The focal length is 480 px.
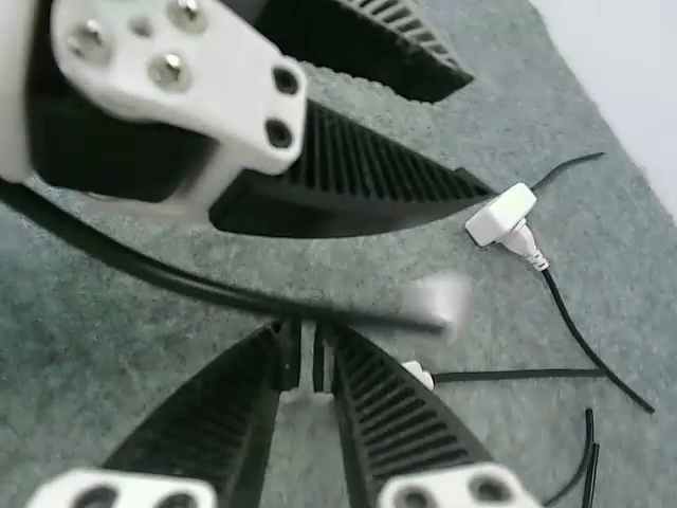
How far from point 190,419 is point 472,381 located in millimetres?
234

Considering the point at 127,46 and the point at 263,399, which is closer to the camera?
the point at 127,46

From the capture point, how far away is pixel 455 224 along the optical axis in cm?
33.5

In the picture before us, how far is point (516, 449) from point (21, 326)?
0.890ft

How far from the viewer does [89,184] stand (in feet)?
0.257

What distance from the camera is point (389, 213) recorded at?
0.097m

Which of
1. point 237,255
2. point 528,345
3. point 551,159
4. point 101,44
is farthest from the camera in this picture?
point 551,159

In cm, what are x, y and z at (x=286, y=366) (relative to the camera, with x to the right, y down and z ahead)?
(-1.5, 2.6, 11.3)

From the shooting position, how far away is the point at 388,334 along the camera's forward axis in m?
0.283

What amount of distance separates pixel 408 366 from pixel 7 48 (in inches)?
9.38

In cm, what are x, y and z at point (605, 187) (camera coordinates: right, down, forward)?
(22.0, -5.8, 41.1)

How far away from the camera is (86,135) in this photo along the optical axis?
67mm

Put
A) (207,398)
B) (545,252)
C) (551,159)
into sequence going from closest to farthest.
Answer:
(207,398)
(545,252)
(551,159)

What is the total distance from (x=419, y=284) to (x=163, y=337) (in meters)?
0.154

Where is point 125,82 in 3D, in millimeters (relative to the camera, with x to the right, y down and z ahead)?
(-28, -22, 60)

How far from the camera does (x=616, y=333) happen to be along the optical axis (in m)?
0.351

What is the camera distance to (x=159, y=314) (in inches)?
9.51

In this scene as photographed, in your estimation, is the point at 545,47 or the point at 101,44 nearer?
the point at 101,44

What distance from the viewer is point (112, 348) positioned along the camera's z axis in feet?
0.749

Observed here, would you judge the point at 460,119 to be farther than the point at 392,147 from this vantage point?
Yes

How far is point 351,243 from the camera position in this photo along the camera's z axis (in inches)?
11.74

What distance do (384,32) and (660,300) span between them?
0.376 meters

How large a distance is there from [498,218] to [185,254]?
196 mm
